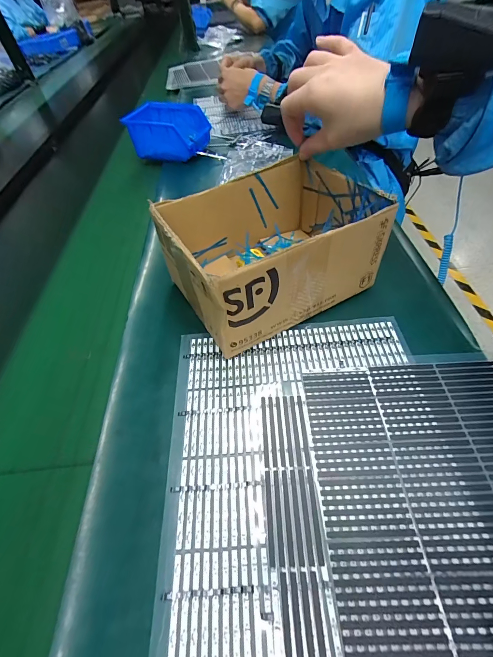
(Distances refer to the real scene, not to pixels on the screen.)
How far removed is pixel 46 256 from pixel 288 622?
92.0 centimetres

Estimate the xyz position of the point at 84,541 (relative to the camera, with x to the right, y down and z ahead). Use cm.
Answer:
(-11.5, 15.1, 22.2)

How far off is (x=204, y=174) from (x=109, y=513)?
623mm

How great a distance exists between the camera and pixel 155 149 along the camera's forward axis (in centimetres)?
62.4

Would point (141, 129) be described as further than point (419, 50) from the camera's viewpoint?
Yes

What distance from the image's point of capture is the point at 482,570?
0.645 feet

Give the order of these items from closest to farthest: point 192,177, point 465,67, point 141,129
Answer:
point 465,67 < point 141,129 < point 192,177

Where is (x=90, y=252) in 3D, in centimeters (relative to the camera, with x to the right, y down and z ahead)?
(-36.5, -17.7, 73.0)

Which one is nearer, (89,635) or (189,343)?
(89,635)

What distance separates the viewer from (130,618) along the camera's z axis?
0.20 m

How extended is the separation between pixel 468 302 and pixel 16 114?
204.6 centimetres

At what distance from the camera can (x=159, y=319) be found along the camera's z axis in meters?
0.36

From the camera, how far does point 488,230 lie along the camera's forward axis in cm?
147.3

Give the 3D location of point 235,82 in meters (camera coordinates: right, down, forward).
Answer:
(-0.026, -0.553, 0.703)

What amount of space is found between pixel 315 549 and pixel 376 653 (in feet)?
0.18

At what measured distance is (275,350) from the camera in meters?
0.32

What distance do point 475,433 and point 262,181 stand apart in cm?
32.5

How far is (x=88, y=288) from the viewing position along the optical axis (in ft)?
2.41

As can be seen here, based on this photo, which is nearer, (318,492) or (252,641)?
(252,641)

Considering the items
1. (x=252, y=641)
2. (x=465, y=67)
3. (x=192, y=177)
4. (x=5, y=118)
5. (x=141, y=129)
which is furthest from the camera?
(x=5, y=118)

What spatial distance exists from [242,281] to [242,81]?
68.1 centimetres

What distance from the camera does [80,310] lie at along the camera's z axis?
0.74 metres

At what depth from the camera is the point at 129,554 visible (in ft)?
0.71
